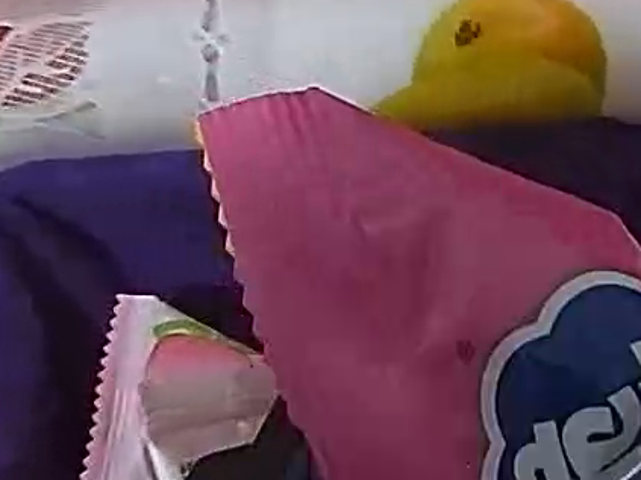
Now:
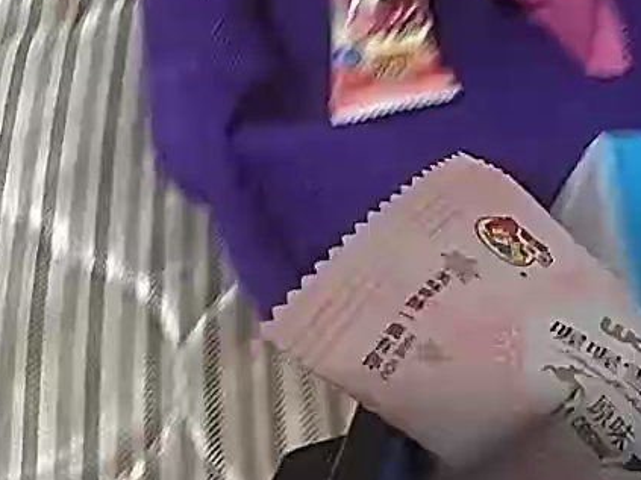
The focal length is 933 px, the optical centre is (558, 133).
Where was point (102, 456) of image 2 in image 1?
out of view
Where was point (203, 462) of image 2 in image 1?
out of view
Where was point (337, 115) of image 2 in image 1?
out of view
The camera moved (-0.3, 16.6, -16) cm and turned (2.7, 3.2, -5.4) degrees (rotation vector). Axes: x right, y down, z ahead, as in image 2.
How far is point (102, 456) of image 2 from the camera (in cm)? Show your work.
Same point in image 1: out of view, so can't triangulate
Depth ≈ 19.4 cm
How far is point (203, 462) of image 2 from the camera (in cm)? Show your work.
Same point in image 1: out of view, so can't triangulate
Depth ≈ 20.3 cm
